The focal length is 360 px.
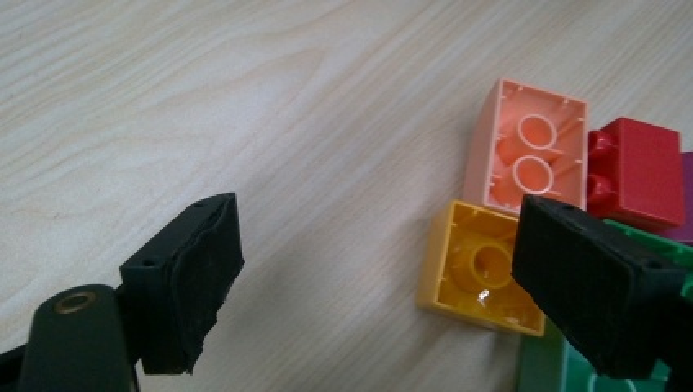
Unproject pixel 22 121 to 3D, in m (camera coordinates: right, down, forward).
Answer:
(-0.117, -0.027, 0.127)

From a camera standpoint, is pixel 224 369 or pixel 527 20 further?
pixel 527 20

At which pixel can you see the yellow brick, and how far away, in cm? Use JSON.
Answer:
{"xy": [469, 270], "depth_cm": 10.5}

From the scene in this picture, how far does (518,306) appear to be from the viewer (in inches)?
3.91

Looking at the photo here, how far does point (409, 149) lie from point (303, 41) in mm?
64

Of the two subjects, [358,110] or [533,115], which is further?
[358,110]

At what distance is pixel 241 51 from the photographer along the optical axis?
0.472 ft

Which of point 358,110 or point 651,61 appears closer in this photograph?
point 358,110

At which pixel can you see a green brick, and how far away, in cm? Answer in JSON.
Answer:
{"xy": [572, 368], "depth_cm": 9.9}

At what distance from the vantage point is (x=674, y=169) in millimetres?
107

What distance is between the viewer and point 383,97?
142 millimetres

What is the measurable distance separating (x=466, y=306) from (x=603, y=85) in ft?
0.396

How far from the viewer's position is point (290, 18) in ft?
0.494

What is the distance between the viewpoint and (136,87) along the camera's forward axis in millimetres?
135

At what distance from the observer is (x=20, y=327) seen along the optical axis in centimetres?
10.7

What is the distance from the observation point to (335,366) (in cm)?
11.1

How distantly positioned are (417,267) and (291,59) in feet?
0.313

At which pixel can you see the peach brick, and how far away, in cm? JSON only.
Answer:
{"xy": [530, 147], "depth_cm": 11.5}

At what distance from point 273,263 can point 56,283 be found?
0.068m

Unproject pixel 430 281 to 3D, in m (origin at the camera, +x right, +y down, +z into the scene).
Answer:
(0.026, 0.026, 0.110)

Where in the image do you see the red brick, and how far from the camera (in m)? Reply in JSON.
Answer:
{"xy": [641, 172], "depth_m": 0.105}
